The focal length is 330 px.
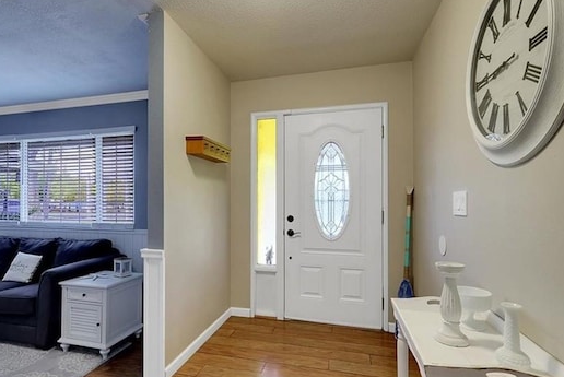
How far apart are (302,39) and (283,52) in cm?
26

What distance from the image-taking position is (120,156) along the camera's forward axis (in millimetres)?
3741

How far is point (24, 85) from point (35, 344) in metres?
2.67

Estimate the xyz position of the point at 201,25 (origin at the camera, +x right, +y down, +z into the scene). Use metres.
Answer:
(-0.59, -1.18, 2.37)

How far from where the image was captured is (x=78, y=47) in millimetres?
2620

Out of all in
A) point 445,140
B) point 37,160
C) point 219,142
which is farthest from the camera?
point 37,160

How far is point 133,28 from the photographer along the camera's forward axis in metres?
2.40

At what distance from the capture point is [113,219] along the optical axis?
3715 millimetres

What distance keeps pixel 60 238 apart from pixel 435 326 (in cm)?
391

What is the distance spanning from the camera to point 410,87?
308cm

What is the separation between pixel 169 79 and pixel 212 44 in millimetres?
663

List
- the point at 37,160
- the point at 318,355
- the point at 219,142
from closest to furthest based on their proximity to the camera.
the point at 318,355, the point at 219,142, the point at 37,160

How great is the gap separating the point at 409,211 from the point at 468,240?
3.93 feet

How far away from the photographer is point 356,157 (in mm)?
3151

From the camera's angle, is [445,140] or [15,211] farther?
[15,211]

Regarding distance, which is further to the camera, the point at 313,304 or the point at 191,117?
the point at 313,304

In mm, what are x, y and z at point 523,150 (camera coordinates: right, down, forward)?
(823, -129, 1196)

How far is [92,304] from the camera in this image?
8.27 feet

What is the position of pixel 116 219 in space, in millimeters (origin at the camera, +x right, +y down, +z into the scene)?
(-1969, 363, 3711)

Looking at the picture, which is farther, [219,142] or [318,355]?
[219,142]

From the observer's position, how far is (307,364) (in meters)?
2.34

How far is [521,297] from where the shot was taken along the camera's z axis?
1229 millimetres

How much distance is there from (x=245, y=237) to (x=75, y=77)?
2.38m
